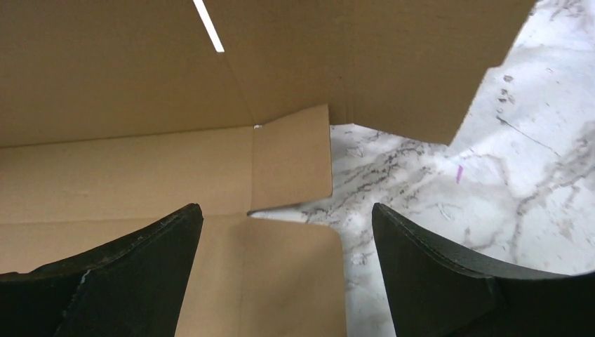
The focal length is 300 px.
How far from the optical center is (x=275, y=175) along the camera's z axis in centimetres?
19.1

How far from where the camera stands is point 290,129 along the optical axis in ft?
0.639

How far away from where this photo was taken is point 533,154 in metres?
0.188

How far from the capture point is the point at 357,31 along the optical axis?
0.429ft

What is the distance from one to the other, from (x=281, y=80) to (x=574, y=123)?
0.189m

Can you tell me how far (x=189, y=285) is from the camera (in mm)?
177

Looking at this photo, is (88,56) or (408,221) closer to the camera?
(408,221)

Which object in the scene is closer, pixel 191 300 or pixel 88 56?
pixel 88 56

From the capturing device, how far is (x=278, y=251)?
0.179 metres

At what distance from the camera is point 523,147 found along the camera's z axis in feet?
0.624

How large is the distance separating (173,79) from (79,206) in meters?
0.117

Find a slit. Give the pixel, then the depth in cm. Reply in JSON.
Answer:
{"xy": [208, 25], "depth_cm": 13.4}

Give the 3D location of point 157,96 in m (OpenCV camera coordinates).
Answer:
(-0.085, -0.045, 0.179)

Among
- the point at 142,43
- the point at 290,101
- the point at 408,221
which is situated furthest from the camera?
the point at 290,101

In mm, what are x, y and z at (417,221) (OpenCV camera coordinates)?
(69, 29, 179)

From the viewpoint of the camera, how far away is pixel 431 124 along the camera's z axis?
17.8cm

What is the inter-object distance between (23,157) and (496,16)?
0.305 meters

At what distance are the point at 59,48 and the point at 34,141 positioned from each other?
0.398 ft
